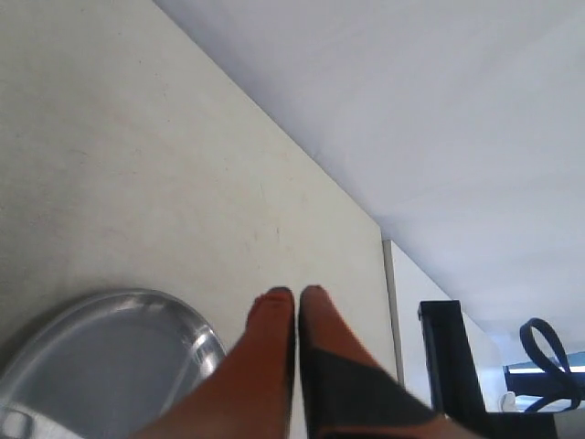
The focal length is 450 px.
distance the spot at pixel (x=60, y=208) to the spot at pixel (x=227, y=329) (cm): 22
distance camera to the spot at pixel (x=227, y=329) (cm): 50
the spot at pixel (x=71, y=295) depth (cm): 34
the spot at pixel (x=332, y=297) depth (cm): 77
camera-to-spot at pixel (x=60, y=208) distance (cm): 35
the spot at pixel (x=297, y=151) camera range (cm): 80
